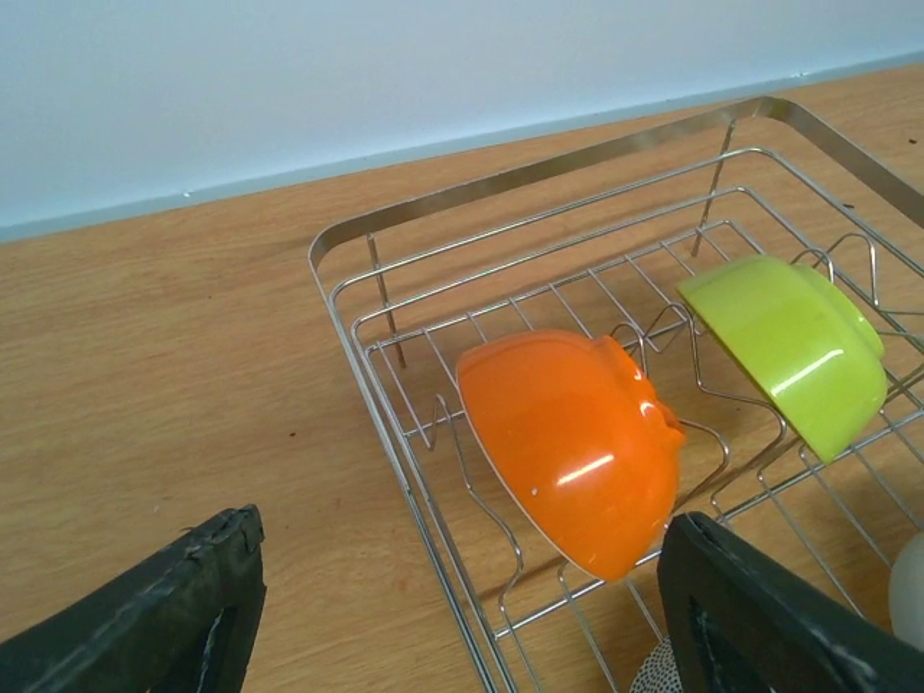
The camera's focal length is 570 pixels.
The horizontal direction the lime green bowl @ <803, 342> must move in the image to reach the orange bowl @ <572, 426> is left.
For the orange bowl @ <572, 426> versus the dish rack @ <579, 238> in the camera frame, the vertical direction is down.
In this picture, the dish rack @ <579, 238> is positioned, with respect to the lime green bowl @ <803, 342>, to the left.
